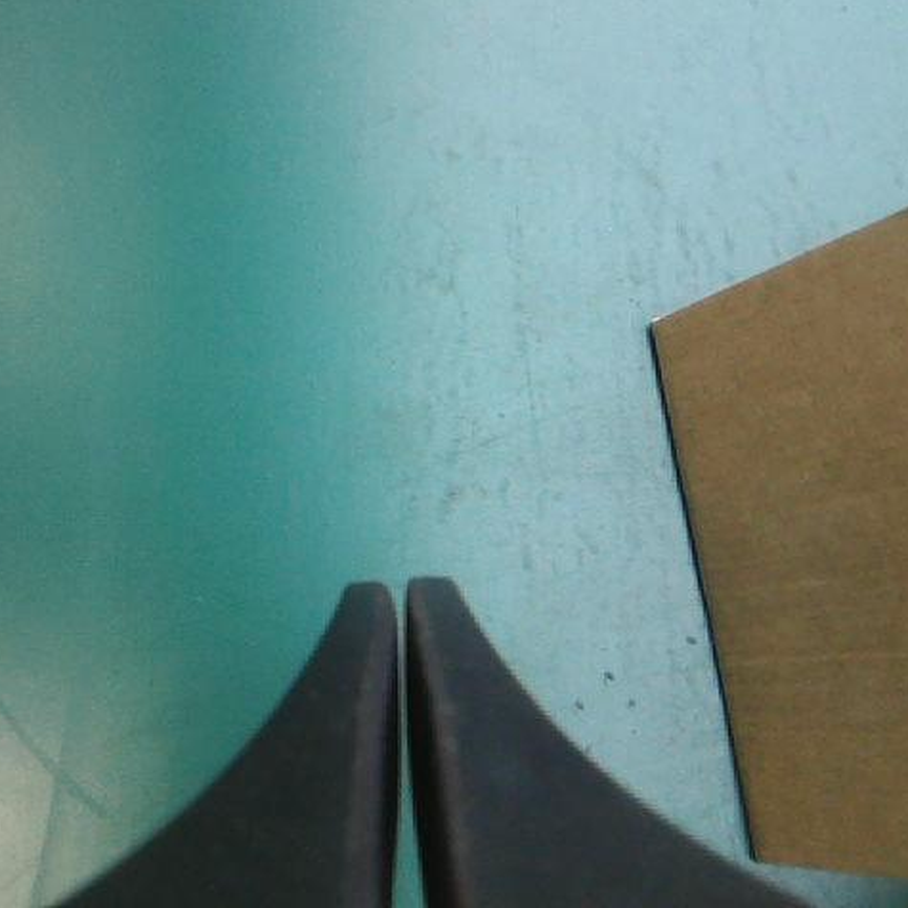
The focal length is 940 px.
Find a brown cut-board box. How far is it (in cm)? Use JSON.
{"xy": [842, 431], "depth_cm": 26.6}
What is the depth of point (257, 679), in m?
0.311
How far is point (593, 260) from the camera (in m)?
0.348
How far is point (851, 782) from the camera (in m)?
0.263
